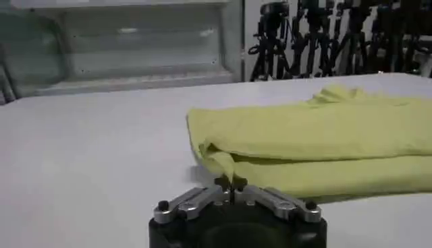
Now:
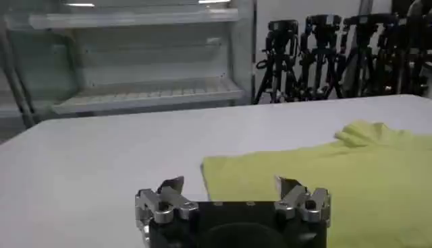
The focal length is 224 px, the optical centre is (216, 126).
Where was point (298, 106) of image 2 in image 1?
[285, 83]
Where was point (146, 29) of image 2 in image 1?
[136, 13]
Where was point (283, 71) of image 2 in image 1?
[274, 55]
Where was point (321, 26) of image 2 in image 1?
[313, 10]
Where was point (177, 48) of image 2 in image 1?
[168, 34]
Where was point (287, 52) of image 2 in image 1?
[278, 36]
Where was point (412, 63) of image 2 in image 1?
[406, 49]
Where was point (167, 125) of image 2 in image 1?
[148, 99]
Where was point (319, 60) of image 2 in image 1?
[312, 45]
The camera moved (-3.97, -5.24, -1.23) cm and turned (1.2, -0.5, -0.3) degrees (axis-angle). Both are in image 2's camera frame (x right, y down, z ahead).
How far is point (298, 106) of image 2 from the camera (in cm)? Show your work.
Same point in image 1: (285, 83)
Lens distortion: small
Without the rotation = (285, 83) rotated by (-1.2, 0.5, 0.3) degrees = (287, 88)
Parallax in y = 88 - 106 = -18 px
Pixels from centre = 88 - 126 = -38 px
Depth = (focal length × move down - pixels from centre × move ahead) / parallax = (224 × (-5.24) - (-38) × (-1.23)) / (-18) = (-1173.76 - 46.74) / (-18) = -1220.5 / (-18) = 67.8 cm
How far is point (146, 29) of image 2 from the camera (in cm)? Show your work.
Same point in image 1: (136, 13)
Lens distortion: small
Without the rotation = (136, 13) rotated by (-1.2, 0.5, 0.3) degrees = (140, 19)
Parallax in y = 19 - 29 = -10 px
Pixels from centre = 19 - 126 = -107 px
Depth = (focal length × move down - pixels from centre × move ahead) / parallax = (224 × (-5.24) - (-107) × (-1.23)) / (-10) = (-1173.76 - 131.61) / (-10) = -1305.37 / (-10) = 130.5 cm
